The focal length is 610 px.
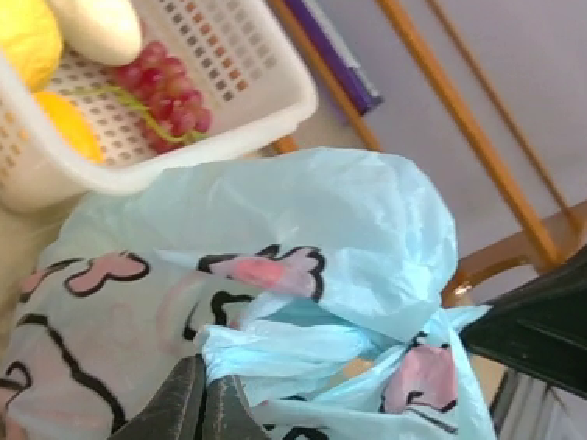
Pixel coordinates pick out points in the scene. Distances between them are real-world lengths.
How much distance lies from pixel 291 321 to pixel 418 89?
58.1cm

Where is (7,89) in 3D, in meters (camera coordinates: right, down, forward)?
(-0.123, -0.056, 0.256)

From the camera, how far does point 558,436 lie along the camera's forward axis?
761mm

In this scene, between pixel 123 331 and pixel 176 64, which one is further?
pixel 176 64

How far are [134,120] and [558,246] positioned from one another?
0.384 m

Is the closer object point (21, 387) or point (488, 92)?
point (21, 387)

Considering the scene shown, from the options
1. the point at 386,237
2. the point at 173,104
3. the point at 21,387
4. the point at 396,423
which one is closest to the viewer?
the point at 396,423

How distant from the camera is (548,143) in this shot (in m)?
0.695

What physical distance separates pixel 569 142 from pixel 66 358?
0.606 metres

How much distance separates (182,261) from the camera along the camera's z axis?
0.767 ft

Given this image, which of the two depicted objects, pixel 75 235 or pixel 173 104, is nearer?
pixel 75 235

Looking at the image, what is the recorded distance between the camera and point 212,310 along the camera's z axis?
213mm

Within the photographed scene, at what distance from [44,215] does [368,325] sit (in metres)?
0.245

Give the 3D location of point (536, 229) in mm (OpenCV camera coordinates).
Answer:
(208, 9, 541)

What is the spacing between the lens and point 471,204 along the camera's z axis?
742mm

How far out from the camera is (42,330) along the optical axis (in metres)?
0.260

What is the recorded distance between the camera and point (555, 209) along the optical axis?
65.5 cm

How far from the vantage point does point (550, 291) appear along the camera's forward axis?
12.42 inches

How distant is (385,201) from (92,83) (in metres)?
0.292

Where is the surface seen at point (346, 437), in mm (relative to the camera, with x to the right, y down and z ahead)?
(16, 66, 180)

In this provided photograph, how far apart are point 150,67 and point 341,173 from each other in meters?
0.248

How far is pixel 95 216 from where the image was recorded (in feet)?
0.985

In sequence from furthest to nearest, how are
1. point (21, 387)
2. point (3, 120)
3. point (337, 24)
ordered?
point (337, 24), point (3, 120), point (21, 387)
